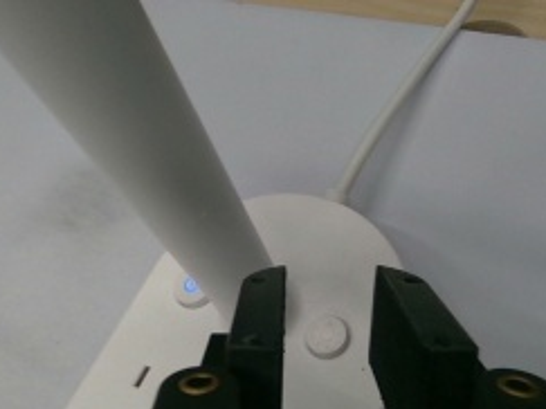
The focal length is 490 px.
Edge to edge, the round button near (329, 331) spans 1.4 cm.
